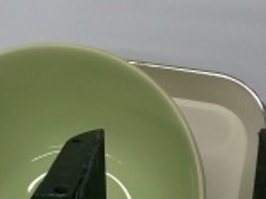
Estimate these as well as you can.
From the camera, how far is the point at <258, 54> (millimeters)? 208 mm
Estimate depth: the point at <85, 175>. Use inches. 3.1 in
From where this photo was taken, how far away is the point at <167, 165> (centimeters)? 13.8 cm
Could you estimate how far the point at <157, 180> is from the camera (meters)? 0.151 m
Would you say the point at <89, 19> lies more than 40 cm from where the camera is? no
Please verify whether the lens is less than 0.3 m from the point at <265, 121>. yes
